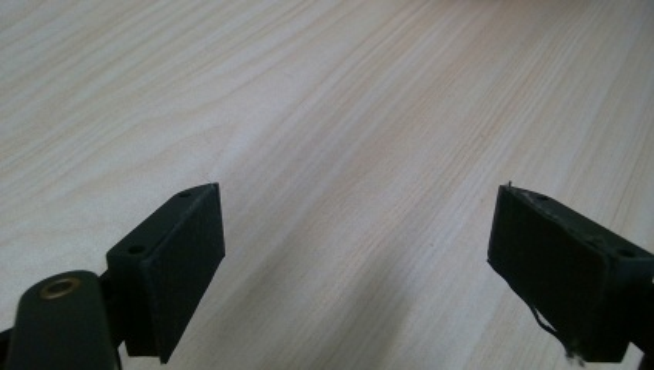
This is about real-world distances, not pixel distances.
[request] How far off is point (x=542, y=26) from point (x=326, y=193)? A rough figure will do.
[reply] I'd say 0.18 m.
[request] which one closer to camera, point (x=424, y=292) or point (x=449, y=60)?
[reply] Point (x=424, y=292), by the look of it.
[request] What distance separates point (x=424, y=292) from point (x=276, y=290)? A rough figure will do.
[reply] Close to 0.06 m.
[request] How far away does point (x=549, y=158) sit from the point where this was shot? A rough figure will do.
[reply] Roughly 0.17 m from the viewpoint.
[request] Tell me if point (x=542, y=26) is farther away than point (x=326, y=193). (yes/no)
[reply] Yes
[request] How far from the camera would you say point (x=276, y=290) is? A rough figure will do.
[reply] I'd say 0.12 m.
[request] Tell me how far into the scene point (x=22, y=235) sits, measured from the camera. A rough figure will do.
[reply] The depth is 0.12 m.
